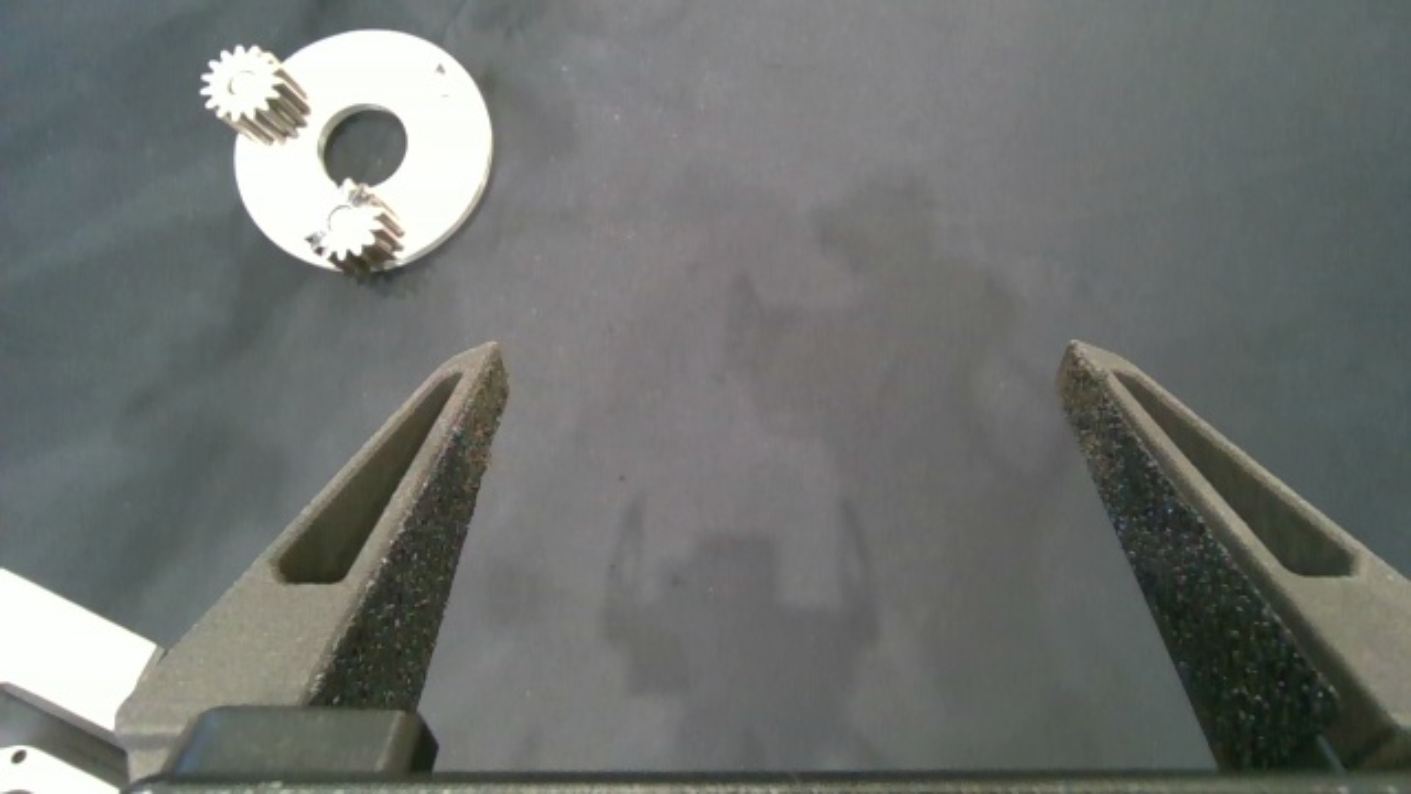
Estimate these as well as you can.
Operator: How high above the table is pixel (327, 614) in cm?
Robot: 28.6
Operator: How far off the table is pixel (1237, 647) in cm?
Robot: 27.6
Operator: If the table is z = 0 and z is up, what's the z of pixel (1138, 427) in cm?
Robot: 25.9
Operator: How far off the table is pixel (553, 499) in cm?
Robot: 0.0
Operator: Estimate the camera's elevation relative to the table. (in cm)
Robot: 36.1
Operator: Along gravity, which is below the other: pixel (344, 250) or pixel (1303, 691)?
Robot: pixel (344, 250)
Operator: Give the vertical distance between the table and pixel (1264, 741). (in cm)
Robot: 27.9
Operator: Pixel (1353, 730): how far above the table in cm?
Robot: 29.0
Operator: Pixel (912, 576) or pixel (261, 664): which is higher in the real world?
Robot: pixel (261, 664)
